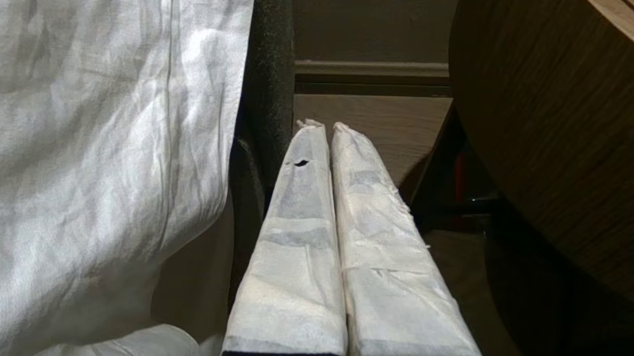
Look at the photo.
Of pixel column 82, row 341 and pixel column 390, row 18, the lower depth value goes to pixel column 82, row 341.
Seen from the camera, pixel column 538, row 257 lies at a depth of 75 cm.
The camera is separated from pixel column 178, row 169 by 21 cm.
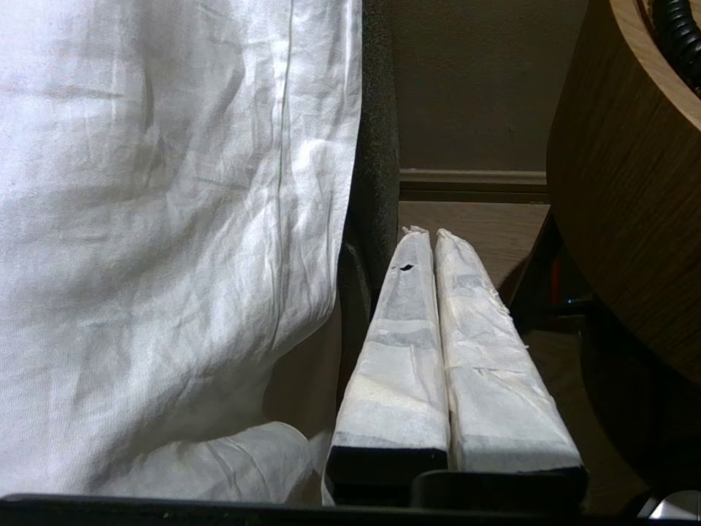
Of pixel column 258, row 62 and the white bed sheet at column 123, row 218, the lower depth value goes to the white bed sheet at column 123, row 218.
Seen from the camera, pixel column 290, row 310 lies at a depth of 21 cm.
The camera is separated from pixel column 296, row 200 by 23 cm.
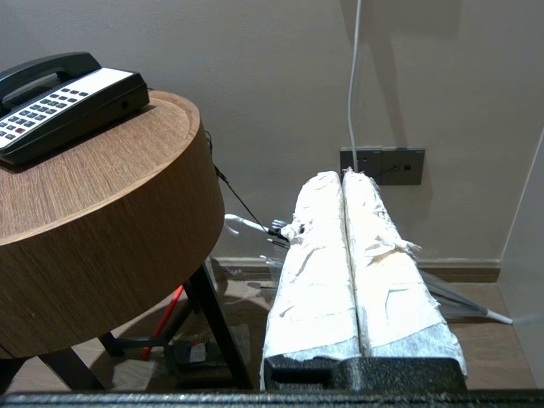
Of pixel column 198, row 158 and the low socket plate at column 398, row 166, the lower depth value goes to pixel column 198, row 158.
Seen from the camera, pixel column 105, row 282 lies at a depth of 40 cm.
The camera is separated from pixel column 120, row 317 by 43 cm.
